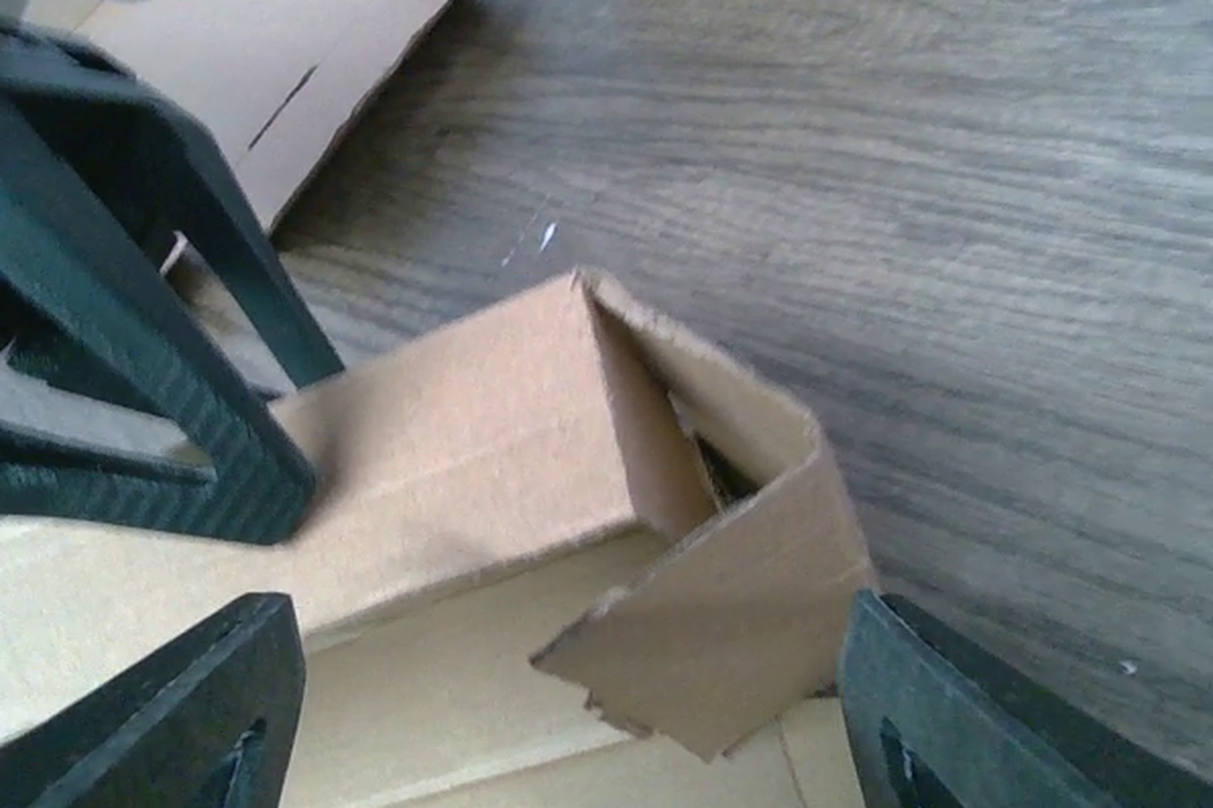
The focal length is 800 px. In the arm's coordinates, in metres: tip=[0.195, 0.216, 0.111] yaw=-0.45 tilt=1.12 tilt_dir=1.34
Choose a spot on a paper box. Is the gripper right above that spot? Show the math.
Paper box: pixel (513, 456)
Going straight down, the gripper lands at: (761, 772)
Offset right in the image ≈ -0.013 m
Offset up in the image ≈ 0.032 m
Image right, in the arm's axes = (cos(yaw), sin(yaw)) = (cos(-0.45), sin(-0.45)) = (0.900, -0.435)
Image up, in the arm's axes = (-sin(yaw), cos(yaw)) = (0.435, 0.900)
Move = offset right × image right + offset up × image up = -0.013 × (0.900, -0.435) + 0.032 × (0.435, 0.900) = (0.002, 0.034) m
Target = tip + move = (0.195, 0.216) + (0.002, 0.034) = (0.197, 0.250) m
Distance to move = √(0.002² + 0.034²) = 0.034 m
Lined up (within 0.02 m)? 0.034 ≥ 0.02, so no
